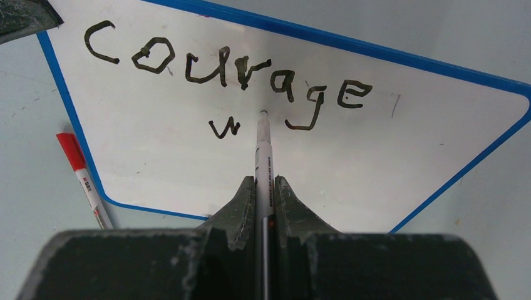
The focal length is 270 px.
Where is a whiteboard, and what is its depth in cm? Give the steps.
Pixel: (417, 115)
Edge pixels: (58, 87), (486, 155)
Apparent size = √((486 − 58)² + (155 − 87)²) = 433 px
True size ≈ 29.8 cm
Distance from the camera = focal length × true size / apparent size = 270 × 29.8 / 433 = 18.6 cm
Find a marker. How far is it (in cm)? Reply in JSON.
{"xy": [67, 139], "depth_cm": 27.3}
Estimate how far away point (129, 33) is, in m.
0.142
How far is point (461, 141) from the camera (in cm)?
18.8
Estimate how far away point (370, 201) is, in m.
0.249
